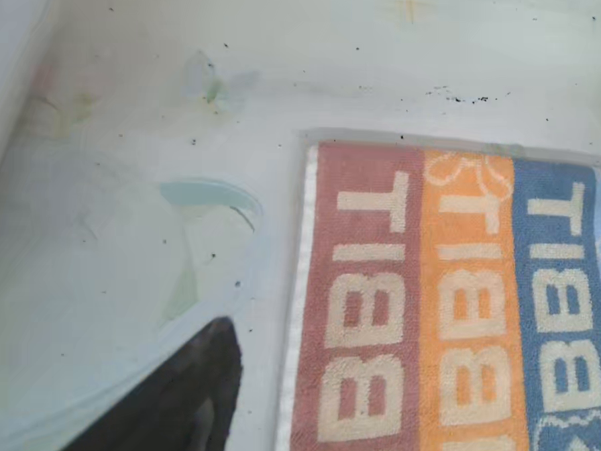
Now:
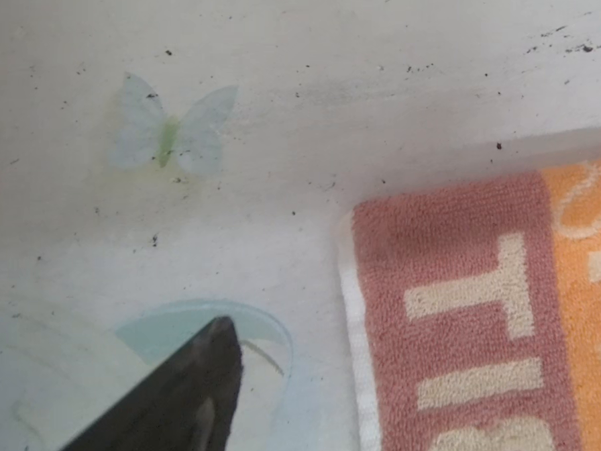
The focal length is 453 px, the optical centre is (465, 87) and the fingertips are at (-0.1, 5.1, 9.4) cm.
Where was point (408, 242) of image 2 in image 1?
[346, 166]
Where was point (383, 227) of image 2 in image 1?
[333, 156]
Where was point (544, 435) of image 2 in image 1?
[400, 283]
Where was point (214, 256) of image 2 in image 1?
[228, 157]
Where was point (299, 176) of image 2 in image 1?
[287, 126]
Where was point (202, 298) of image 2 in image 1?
[214, 179]
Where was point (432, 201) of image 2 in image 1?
[362, 148]
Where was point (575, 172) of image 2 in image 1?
[440, 151]
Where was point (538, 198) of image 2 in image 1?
[418, 158]
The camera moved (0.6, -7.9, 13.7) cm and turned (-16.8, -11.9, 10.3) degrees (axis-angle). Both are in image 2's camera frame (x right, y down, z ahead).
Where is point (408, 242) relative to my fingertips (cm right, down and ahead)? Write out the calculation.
Match in image 1: (346, 166)
Lens distortion: small
Corrected for the turn = (346, 166) rotated by (16.8, 11.9, -10.3) degrees = (447, 43)
Disparity in y = 43 - 242 = -199 px
Pixels from centre = 43 - 87 = -44 px
Depth = (focal length * move down - pixels from centre * move ahead) / disparity = (453 * (-7.9) - (-44) * 13.7) / (-199) = (-3578.7 - (-602.8)) / (-199) = -2975.9 / (-199) = 15.0 cm
Right of the camera ≈ -1.9 cm
Down from the camera ≈ 4.8 cm
Offset = (right, down, depth) - fingertips = (-1.9, 4.8, 15.0) - (-0.1, 5.1, 9.4) = (-1.8, -0.3, 5.6) cm
If I closed now, would that point be between the fingertips? no
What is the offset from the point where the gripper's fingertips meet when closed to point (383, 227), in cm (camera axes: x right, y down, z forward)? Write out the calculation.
Match in image 1: (333, 156)
Lens distortion: small
Corrected for the turn = (333, 156) rotated by (16.8, 11.9, -10.3) degrees = (433, 36)
Disparity in y = 36 - 227 = -191 px
Pixels from centre = 36 - 87 = -51 px
Depth = (focal length * move down - pixels from centre * move ahead) / disparity = (453 * (-7.9) - (-51) * 13.7) / (-191) = (-3578.7 - (-698.7)) / (-191) = -2880 / (-191) = 15.1 cm
Right of the camera ≈ -2.7 cm
Down from the camera ≈ 4.4 cm
Offset = (right, down, depth) - fingertips = (-2.7, 4.4, 15.1) - (-0.1, 5.1, 9.4) = (-2.6, -0.7, 5.7) cm
If I closed now, would that point be between the fingertips? no
